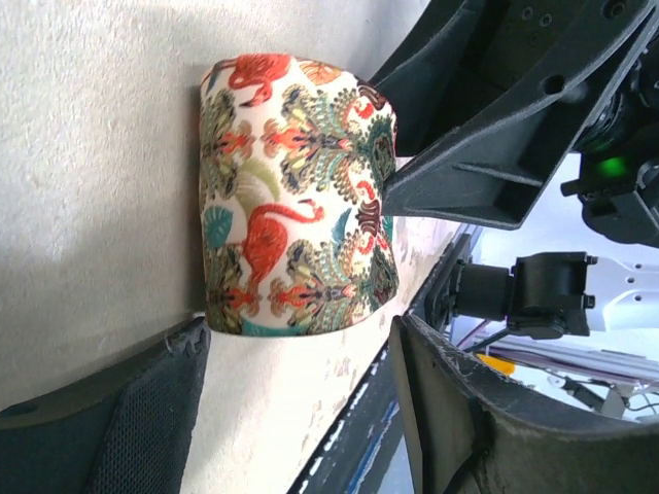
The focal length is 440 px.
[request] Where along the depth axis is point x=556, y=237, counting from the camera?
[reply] 733 mm or so.
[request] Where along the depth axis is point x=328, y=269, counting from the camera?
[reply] 127 mm or so.
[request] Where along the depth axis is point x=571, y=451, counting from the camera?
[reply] 48 mm or so.
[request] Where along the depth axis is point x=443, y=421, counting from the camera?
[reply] 100 mm or so.
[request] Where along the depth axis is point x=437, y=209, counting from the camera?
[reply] 184 mm or so.
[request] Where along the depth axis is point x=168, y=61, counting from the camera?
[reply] 124 mm or so.
